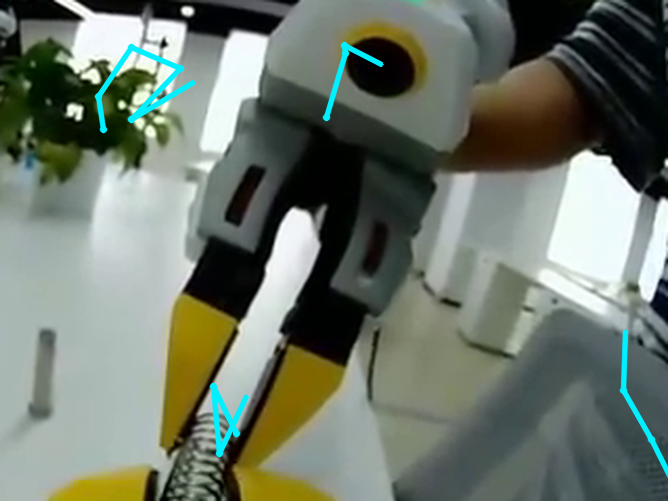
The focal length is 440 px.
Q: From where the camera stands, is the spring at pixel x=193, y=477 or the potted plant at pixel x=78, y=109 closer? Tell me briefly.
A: It's the spring.
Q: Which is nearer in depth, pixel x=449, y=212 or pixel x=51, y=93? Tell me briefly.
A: Pixel x=51, y=93 is in front.
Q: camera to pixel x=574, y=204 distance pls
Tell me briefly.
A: Around 4.53 metres.
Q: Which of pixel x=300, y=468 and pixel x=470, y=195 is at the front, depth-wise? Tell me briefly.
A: Pretty sure it's pixel x=300, y=468.
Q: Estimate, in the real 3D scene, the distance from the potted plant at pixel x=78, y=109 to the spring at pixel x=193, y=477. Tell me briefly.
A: It's about 0.78 metres.
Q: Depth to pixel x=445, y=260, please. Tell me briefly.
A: Around 4.85 metres.
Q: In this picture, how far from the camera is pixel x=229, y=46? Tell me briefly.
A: The depth is 4.70 metres.
